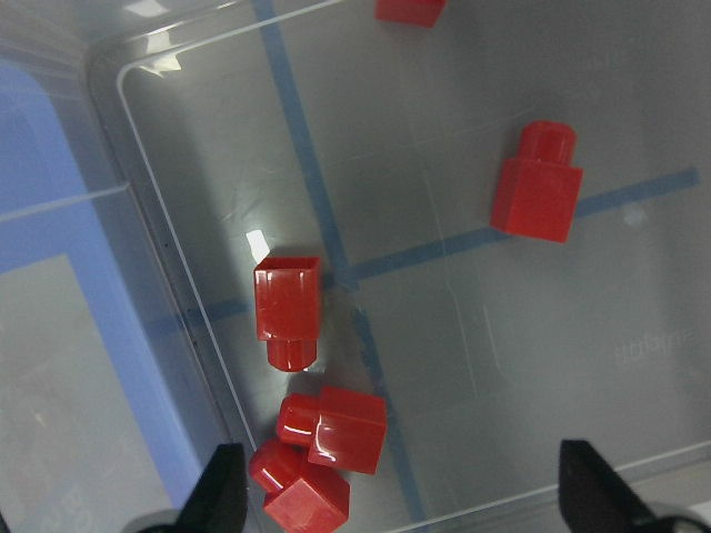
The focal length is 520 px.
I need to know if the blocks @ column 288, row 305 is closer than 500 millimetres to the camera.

yes

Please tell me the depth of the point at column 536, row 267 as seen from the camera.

288 millimetres

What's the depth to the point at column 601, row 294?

293 millimetres

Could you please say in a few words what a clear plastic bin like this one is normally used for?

Storing or holding items

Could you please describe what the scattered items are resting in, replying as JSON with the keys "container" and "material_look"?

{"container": "bin", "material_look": "clear plastic"}

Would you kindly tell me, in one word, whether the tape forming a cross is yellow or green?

Blue

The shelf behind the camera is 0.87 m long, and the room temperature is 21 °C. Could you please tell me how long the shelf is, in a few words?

0.87 m long

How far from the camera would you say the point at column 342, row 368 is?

299 millimetres

